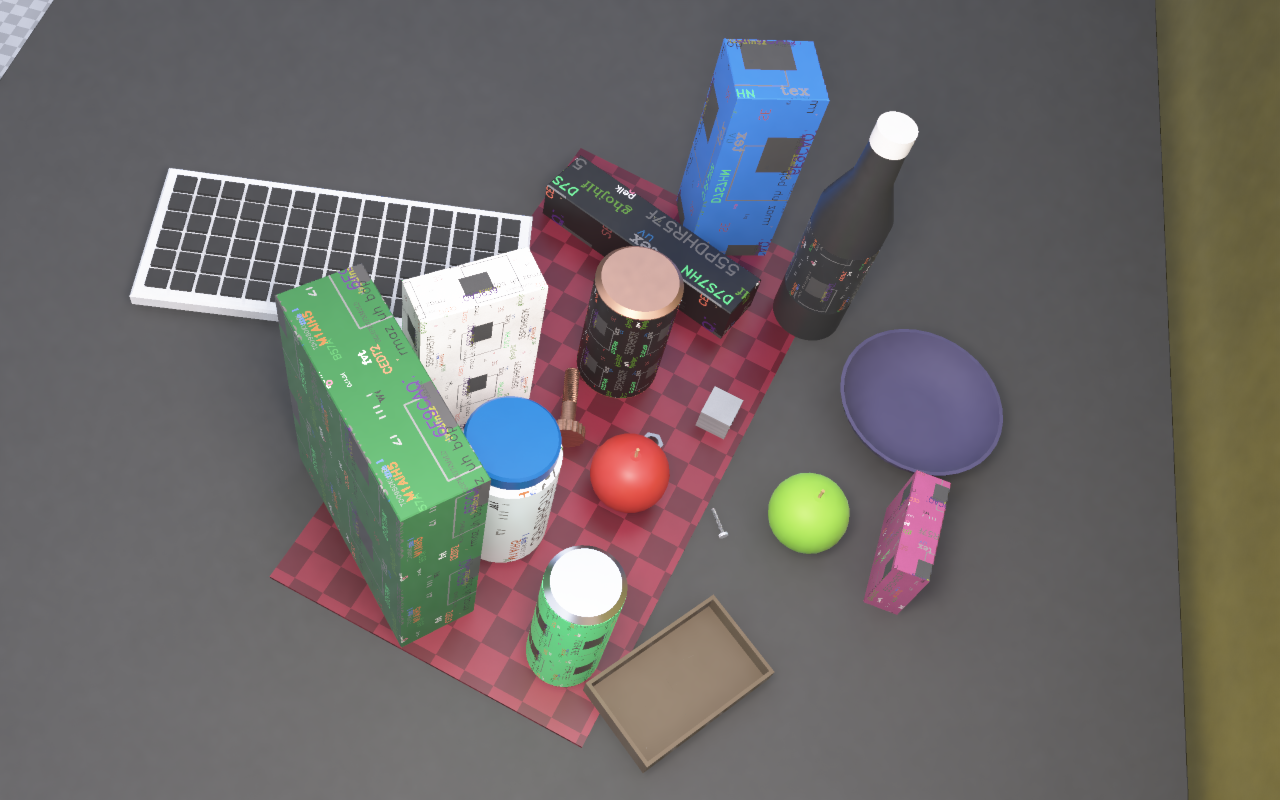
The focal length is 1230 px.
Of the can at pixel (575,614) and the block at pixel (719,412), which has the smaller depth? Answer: The can.
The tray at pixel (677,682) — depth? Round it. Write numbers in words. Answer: Thirty-four inches.
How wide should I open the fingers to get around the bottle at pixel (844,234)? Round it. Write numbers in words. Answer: Two inches.
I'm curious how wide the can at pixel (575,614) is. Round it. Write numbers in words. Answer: Two inches.
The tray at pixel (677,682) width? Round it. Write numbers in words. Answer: Three inches.
